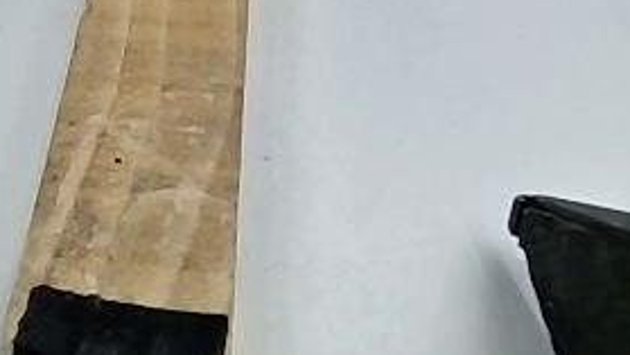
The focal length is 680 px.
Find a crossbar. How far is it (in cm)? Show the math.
Pixel: (150, 68)
Edges: (66, 76), (242, 91)
Apparent span = √((242 - 66)² + (91 - 76)²) = 177 px
Actual span ≈ 2.7 cm
Distance = focal length · actual span / apparent span = 680 · 2.7 / 177 = 10.4 cm
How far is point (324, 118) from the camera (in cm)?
11.6
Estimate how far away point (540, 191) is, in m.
0.11
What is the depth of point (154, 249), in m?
0.09
